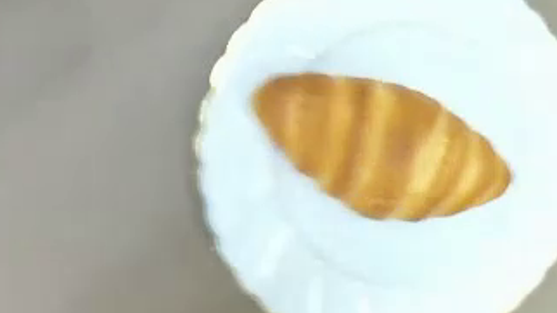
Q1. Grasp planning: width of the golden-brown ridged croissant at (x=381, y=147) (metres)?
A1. 0.066

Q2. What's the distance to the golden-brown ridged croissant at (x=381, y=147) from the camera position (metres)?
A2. 0.306

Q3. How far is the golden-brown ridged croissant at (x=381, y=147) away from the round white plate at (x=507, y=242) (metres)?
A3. 0.109

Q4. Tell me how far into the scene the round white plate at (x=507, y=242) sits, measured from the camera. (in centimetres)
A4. 36.2

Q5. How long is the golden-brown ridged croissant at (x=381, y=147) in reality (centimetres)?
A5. 12.8

